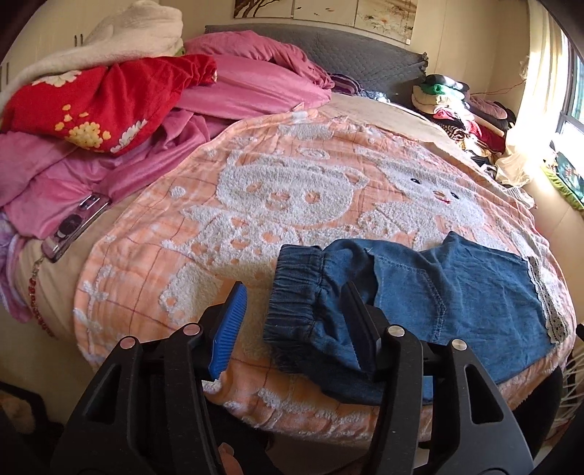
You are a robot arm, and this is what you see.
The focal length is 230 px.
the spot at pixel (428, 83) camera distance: 1383 millimetres
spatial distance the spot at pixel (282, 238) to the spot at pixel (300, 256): 93 millimetres
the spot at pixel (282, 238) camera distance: 272 millimetres
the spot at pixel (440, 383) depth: 53 millimetres
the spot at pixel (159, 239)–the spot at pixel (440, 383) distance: 280 millimetres
